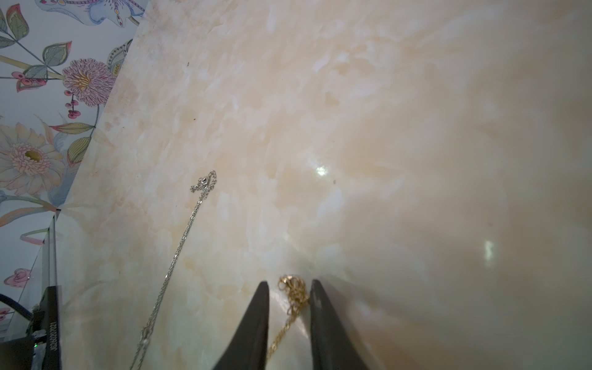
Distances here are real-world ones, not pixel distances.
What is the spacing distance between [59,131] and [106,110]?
12.4 centimetres

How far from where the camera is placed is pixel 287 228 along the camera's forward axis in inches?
4.53

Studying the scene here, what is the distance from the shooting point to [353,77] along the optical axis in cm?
11.3

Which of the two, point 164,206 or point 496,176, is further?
point 164,206

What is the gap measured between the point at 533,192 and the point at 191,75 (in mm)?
273

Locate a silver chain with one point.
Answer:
[182,244]

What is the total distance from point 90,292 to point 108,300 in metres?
0.061

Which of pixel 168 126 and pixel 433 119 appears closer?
pixel 433 119

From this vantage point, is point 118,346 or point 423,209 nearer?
point 423,209

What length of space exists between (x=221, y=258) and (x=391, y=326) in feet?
0.339

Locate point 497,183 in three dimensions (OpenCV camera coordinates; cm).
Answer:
(7.2, 0.2, 7.1)

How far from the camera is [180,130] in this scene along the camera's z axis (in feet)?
0.704

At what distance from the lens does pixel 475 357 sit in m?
0.065

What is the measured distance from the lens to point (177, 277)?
0.530 feet

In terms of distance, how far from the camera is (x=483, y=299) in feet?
0.220

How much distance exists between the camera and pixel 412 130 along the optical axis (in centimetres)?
9.1

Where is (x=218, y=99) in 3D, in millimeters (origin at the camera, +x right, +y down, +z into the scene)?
(-64, -66, 186)

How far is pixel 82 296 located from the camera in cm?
26.2
